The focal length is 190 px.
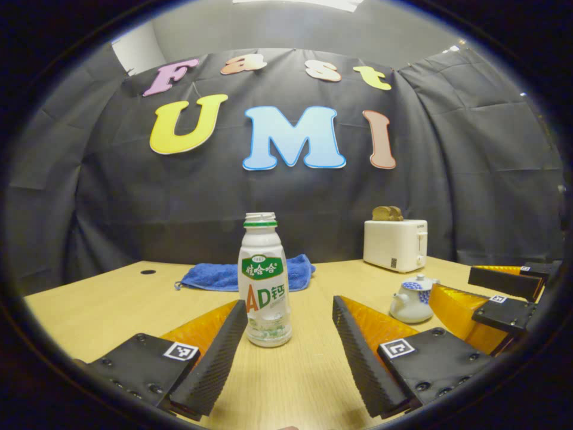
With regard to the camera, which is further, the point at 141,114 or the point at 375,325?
the point at 141,114

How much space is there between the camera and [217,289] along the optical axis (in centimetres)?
41.9

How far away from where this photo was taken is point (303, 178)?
0.67m

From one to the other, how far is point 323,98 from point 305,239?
0.70 m

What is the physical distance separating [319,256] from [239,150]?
1.762ft

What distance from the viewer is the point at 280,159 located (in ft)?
2.19

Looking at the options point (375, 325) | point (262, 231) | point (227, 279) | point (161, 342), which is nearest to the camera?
point (161, 342)

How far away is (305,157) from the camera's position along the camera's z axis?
670mm

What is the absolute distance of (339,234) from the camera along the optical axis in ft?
2.25

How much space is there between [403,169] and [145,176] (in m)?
1.11

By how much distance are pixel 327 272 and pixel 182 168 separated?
675mm

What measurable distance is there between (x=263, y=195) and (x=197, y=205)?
0.25 m

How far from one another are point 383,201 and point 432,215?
24.4 cm

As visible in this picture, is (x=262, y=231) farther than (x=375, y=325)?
Yes

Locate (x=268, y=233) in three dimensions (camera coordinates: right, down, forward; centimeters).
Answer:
(-2.0, 2.5, 21.8)

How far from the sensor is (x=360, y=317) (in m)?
0.10

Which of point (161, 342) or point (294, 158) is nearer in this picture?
point (161, 342)

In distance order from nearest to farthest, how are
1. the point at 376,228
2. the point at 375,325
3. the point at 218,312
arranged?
the point at 375,325 → the point at 218,312 → the point at 376,228

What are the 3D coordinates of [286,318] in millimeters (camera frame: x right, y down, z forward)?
(0, 151, 214)

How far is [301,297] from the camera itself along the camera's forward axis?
14.93 inches

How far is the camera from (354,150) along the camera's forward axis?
0.70 m

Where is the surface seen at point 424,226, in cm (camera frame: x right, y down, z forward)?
(41.9, 3.8, 46.9)

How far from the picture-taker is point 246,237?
0.718ft
